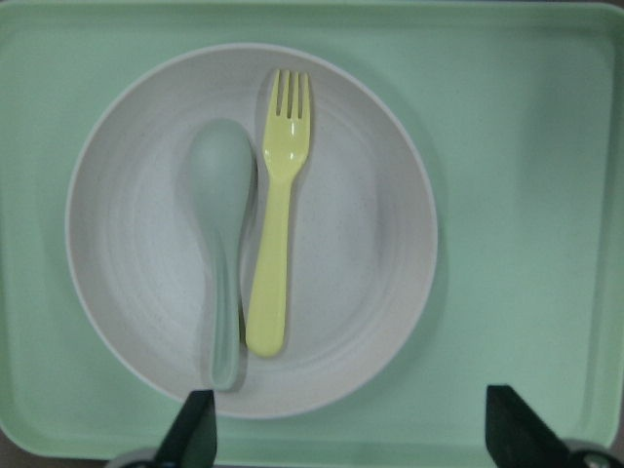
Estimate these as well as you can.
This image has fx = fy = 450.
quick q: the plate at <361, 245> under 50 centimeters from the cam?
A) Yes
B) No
A)
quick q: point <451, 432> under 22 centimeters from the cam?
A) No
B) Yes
A)
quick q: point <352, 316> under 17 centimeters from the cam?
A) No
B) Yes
A)
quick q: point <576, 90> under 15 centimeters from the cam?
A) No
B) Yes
A)
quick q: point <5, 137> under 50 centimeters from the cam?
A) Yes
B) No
A)
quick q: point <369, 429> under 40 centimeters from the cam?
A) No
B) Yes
B)
